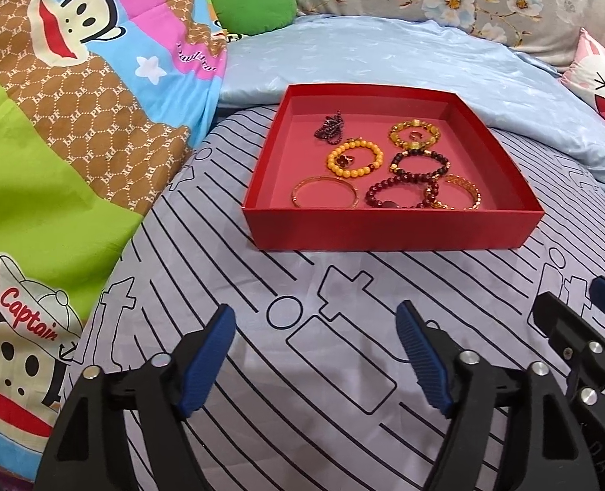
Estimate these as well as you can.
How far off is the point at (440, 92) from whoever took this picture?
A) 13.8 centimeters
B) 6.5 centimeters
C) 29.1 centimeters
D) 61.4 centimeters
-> C
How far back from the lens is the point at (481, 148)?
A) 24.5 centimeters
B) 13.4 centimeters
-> A
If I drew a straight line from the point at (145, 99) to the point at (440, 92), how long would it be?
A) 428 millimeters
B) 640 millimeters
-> A
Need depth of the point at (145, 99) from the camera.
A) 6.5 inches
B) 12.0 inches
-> B
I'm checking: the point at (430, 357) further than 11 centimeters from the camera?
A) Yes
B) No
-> B
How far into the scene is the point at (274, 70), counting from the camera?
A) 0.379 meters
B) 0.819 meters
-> A
